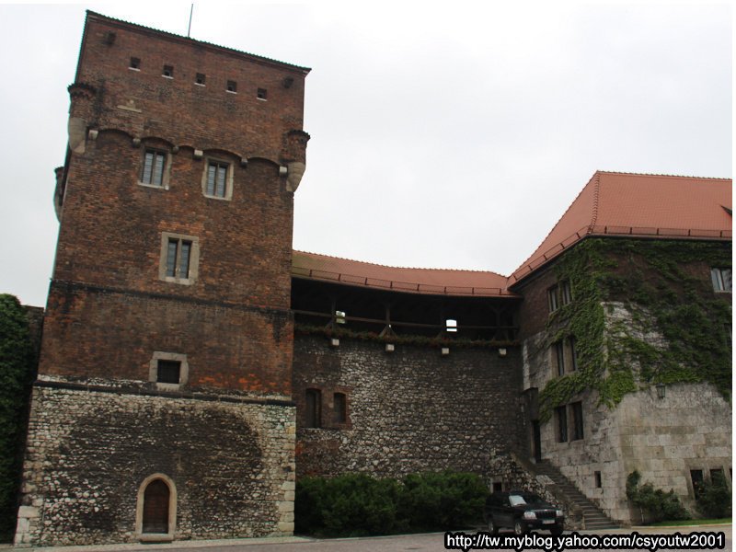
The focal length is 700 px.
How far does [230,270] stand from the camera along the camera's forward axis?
22172mm

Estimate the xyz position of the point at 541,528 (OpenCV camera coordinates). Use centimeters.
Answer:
(451, 656, 1814)

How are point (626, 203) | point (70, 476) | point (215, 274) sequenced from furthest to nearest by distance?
point (626, 203) → point (215, 274) → point (70, 476)

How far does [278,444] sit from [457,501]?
5813 millimetres

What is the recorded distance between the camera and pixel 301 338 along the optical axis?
24.5 meters

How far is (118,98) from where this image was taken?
2234 centimetres

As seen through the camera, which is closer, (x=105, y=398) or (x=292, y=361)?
(x=105, y=398)

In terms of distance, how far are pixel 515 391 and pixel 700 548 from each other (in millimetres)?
12327

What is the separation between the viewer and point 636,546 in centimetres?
1570

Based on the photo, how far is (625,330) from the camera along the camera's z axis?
74.1 feet

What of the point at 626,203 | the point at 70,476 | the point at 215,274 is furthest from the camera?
the point at 626,203

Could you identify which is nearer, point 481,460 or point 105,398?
point 105,398

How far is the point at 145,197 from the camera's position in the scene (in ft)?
71.5

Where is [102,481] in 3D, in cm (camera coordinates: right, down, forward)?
(-701, 543, 1844)

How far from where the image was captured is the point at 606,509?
2138cm

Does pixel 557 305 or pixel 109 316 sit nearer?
pixel 109 316

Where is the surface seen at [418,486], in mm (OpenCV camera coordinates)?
(1558, 6533, 21688)

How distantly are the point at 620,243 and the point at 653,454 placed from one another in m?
7.05

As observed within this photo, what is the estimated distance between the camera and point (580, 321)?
932 inches

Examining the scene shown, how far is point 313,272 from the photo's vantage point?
2552cm

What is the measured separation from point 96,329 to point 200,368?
10.3 feet

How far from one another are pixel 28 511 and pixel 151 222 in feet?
28.9

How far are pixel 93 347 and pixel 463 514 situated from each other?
12096mm
